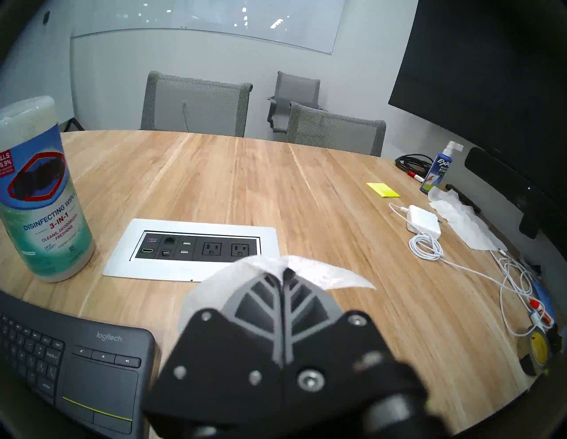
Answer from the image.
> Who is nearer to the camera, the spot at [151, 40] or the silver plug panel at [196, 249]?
the silver plug panel at [196, 249]
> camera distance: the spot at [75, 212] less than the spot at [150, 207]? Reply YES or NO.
YES
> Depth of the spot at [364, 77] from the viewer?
about 1434 millimetres
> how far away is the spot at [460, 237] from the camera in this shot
about 496 millimetres
